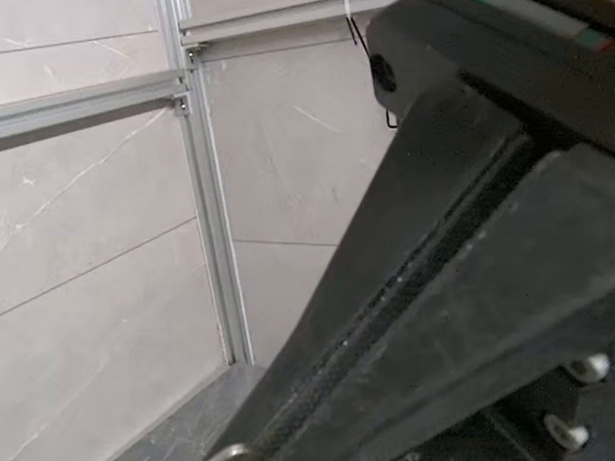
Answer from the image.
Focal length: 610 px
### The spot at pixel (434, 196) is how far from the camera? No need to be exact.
4 inches

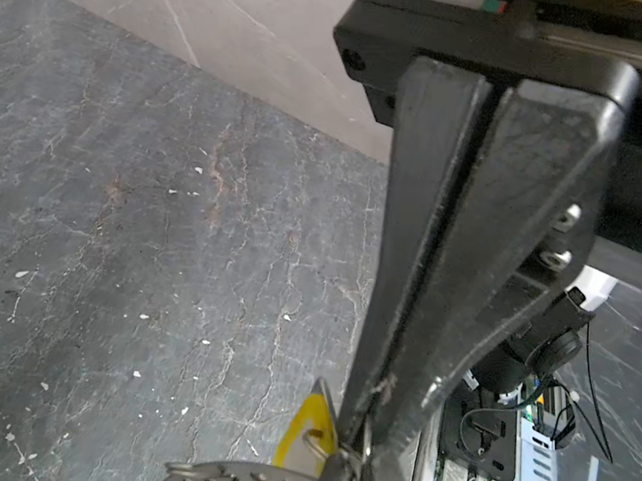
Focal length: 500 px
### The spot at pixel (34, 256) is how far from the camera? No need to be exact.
18 inches

